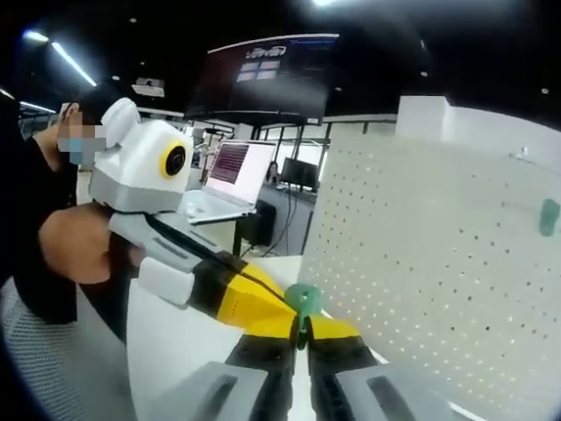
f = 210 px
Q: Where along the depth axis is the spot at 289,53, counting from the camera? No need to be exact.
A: Approx. 548 millimeters
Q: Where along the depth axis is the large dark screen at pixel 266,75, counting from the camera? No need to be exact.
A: Approx. 587 millimeters
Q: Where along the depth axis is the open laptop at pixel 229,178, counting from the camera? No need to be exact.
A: Approx. 783 millimeters
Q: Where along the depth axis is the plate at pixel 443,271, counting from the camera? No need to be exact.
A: Approx. 206 millimeters
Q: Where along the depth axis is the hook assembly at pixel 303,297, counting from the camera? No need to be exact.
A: Approx. 122 millimeters
